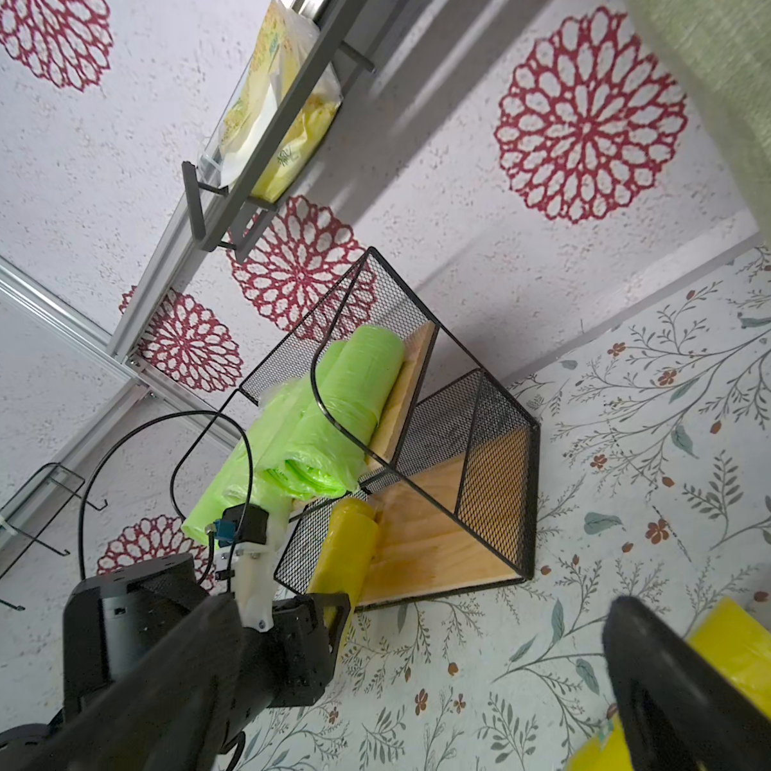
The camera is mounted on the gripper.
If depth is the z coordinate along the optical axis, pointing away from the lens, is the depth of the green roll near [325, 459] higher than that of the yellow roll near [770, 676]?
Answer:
Yes
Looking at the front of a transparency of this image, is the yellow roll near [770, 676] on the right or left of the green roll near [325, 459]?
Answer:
Right
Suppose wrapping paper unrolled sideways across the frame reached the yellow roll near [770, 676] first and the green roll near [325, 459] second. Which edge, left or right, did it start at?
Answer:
Right
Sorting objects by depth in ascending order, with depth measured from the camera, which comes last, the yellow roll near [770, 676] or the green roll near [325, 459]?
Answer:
The green roll
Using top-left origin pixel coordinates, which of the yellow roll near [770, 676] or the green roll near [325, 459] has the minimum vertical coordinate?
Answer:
The green roll
